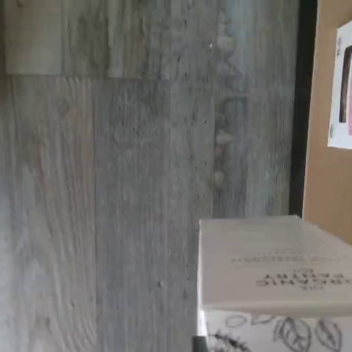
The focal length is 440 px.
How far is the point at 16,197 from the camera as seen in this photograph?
53.0cm

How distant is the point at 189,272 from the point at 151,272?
0.05 m

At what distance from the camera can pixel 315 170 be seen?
467mm

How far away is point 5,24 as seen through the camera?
0.51 m

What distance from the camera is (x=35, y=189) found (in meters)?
0.53

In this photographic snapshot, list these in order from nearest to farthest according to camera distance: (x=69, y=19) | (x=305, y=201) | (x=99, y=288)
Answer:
(x=305, y=201), (x=69, y=19), (x=99, y=288)

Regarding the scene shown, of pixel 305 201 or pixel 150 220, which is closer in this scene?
pixel 305 201

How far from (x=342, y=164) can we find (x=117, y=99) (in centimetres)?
26.3

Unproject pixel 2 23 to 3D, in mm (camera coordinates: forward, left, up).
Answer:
(507, 193, 169)

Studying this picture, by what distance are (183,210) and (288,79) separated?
0.20 meters

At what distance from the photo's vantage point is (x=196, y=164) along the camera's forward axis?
0.53 meters

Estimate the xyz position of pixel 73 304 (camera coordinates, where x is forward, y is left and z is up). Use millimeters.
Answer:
(550, 126, -158)

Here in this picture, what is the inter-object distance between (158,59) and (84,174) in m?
0.16

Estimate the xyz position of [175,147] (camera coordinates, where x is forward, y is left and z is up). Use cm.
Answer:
(52.9, 0.0, 3.5)

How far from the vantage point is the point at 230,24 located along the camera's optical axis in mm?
515

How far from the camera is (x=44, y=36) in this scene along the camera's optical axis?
1.672 feet

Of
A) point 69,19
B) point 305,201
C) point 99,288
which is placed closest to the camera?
point 305,201

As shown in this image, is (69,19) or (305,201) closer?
(305,201)

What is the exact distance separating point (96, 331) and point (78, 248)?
10.9 cm

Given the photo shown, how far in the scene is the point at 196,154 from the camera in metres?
0.53

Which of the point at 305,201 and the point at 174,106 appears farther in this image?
the point at 174,106

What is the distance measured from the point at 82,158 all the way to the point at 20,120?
80mm

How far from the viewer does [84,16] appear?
1.668 ft
